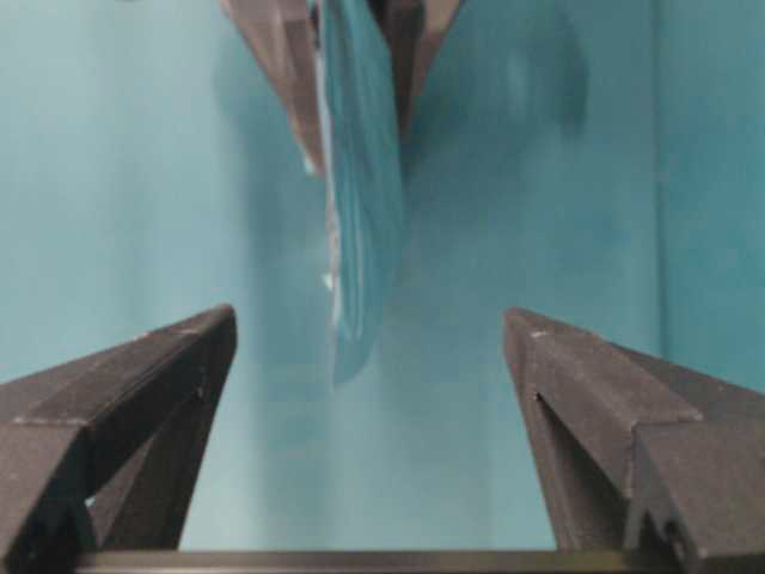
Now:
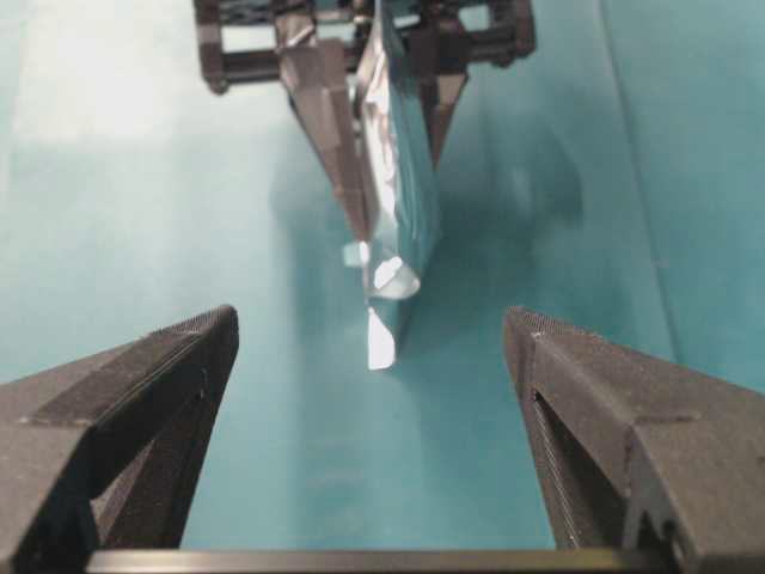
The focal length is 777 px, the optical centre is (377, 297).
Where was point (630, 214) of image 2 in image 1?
[639, 124]
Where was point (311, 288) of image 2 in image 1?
[267, 203]
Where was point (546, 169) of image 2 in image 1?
[550, 60]
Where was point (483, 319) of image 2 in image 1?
[459, 246]
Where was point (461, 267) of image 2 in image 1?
[439, 183]
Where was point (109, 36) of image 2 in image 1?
out of view
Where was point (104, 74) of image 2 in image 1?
out of view
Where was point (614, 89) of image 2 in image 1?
out of view
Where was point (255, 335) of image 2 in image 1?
[205, 256]
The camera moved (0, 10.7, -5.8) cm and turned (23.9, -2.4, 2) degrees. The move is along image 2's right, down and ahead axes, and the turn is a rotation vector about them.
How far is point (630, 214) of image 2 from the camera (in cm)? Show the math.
Same point in image 1: (639, 124)
Lens distortion: small
Without the rotation = (639, 124) rotated by (-23.9, 2.4, -2) degrees = (674, 443)
Shift in y = 443 - 214 = 229 px
Pixels from centre = 443 - 297 = 146 px
Depth = (focal length × move down - pixels from centre × move ahead) / shift = (777 × 10.7 - 146 × (-5.8)) / 229 = (8313.9 - (-846.8)) / 229 = 9160.7 / 229 = 40.0 cm
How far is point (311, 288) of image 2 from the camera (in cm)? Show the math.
Same point in image 1: (267, 203)
Lens distortion: small
Without the rotation = (267, 203) rotated by (-23.9, 2.4, -2) degrees = (299, 538)
Shift in y = 538 - 288 = 250 px
Pixels from centre = 538 - 297 = 241 px
Depth = (focal length × move down - pixels from centre × move ahead) / shift = (777 × 10.7 - 241 × (-5.8)) / 250 = (8313.9 - (-1397.8)) / 250 = 9711.7 / 250 = 38.8 cm
